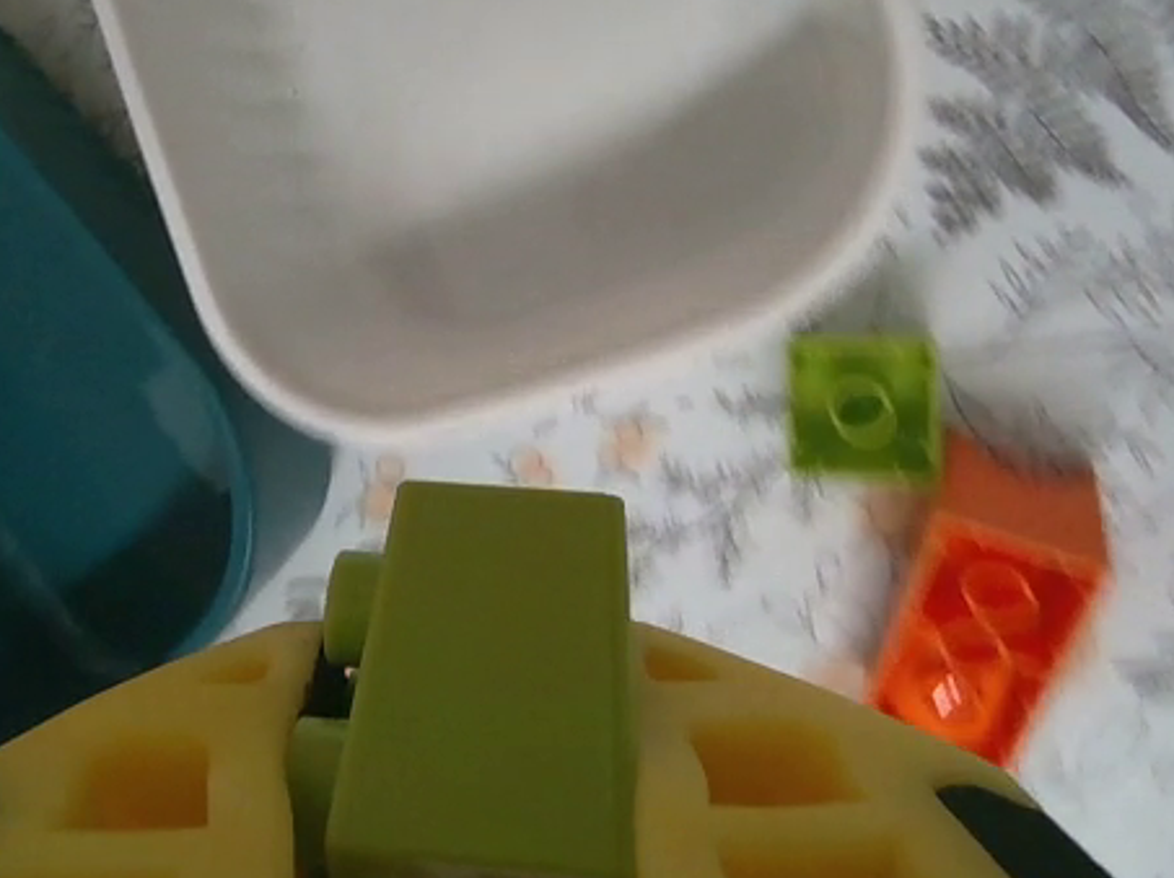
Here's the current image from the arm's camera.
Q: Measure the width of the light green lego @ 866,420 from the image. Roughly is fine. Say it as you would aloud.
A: thirty-one millimetres
